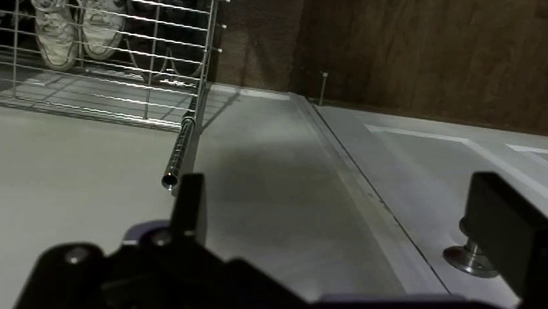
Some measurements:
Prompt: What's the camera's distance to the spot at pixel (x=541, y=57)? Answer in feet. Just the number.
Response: 5.4

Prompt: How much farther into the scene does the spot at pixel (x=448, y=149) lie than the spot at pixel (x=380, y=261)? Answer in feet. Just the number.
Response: 2.2

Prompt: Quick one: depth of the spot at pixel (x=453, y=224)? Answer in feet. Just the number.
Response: 2.7

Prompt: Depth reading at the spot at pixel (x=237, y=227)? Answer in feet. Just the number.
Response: 2.2

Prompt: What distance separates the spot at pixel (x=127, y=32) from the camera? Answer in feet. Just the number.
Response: 4.1

